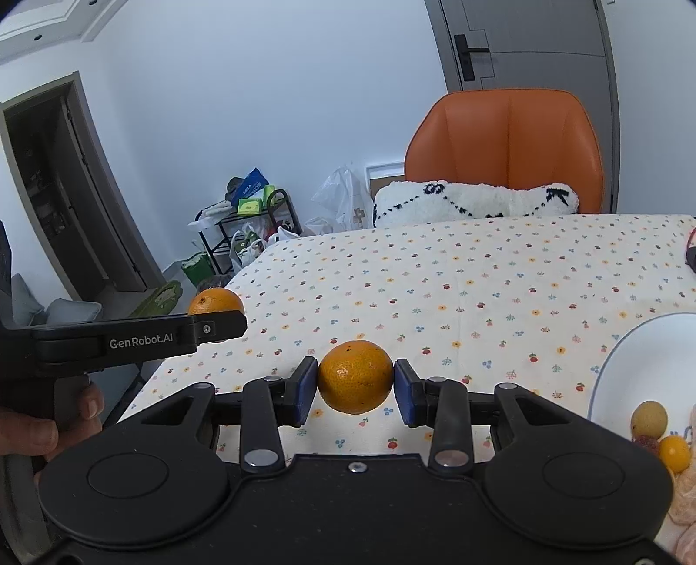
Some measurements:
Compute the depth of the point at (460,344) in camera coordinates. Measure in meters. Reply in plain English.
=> Around 0.26 m.
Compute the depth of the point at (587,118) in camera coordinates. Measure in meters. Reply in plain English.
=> Around 0.46 m.
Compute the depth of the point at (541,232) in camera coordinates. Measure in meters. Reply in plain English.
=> Around 0.36 m.
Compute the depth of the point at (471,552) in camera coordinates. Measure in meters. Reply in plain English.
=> Around 0.03 m.
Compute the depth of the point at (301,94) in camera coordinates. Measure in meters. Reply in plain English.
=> Around 1.48 m.
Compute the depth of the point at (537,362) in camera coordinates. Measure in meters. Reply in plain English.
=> Around 0.22 m.
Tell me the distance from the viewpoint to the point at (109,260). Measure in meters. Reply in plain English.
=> Close to 2.40 m.
